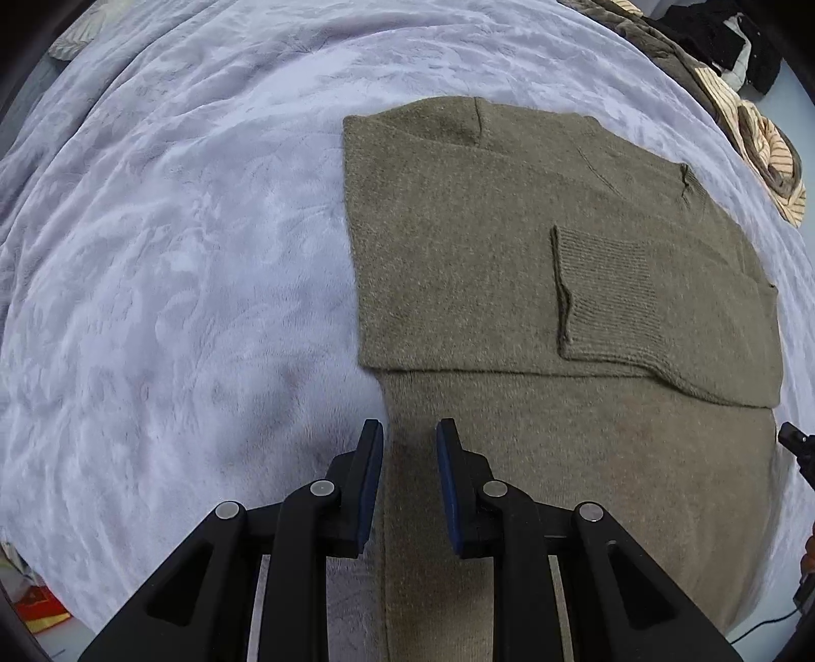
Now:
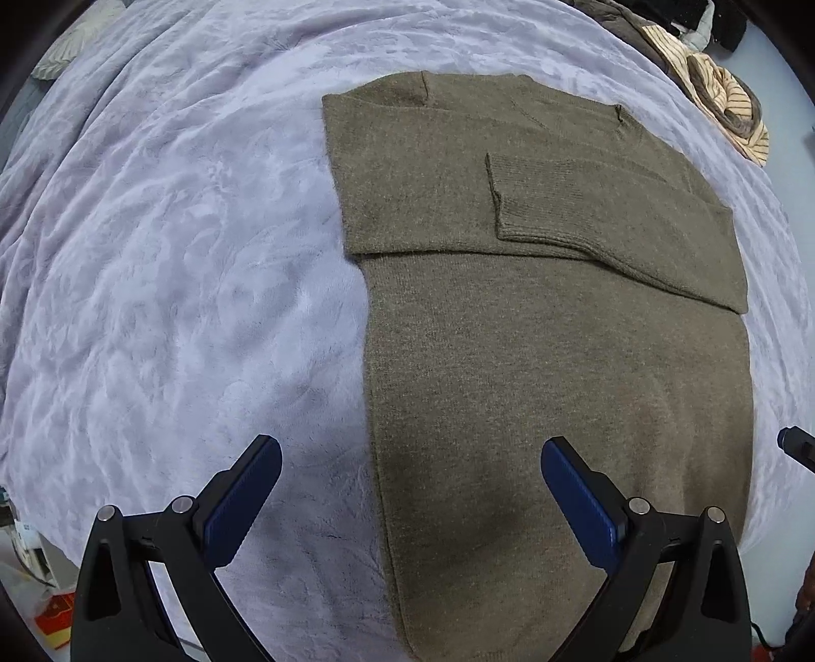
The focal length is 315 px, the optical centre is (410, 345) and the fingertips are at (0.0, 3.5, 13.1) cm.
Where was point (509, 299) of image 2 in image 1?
[562, 438]
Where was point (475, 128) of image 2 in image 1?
[539, 186]
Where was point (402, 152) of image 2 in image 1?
[445, 211]
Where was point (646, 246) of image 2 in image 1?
[708, 355]
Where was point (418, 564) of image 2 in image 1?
out of view
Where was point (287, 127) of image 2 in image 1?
[294, 155]
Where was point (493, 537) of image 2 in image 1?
out of view
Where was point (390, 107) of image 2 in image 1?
[432, 142]
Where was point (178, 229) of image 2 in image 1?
[151, 283]
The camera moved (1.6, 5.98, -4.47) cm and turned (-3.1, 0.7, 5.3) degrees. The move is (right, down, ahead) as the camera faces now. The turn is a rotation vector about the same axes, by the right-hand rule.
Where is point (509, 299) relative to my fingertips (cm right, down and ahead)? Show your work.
Match in image 1: (562, 438)
Lens distortion: too large to triangulate
Estimated depth ≈ 18.5 cm
Right of the camera ≈ 6.1 cm
Down from the camera ≈ -2.8 cm
From the fingertips = (right, down, depth) − fingertips = (6.1, -2.8, 18.5) − (0.0, 3.5, 13.1) = (6.1, -6.3, 5.4) cm
Between the fingers? no
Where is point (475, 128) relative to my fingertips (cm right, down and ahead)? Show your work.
Match in image 1: (539, 186)
Lens distortion: large, but it has little effect on this depth
Corrected for the turn = (539, 186) rotated by (3.1, -0.7, -5.3) degrees = (522, 153)
Disparity in x = 522 − 475 = 47 px
Pixels from centre = 522 − 410 = 112 px
Depth = (focal length × move right − pixels from centre × move ahead) / disparity = (315 × 1.6 − 112 × (-4.47)) / 47 = (504 − (-500.64)) / 47 = 1004.64 / 47 = 21.4 cm
Right of the camera ≈ 5.4 cm
Down from the camera ≈ -18.2 cm
From the fingertips = (right, down, depth) − fingertips = (5.4, -18.2, 21.4) − (0.0, 3.5, 13.1) = (5.4, -21.7, 8.3) cm
Between the fingers? no
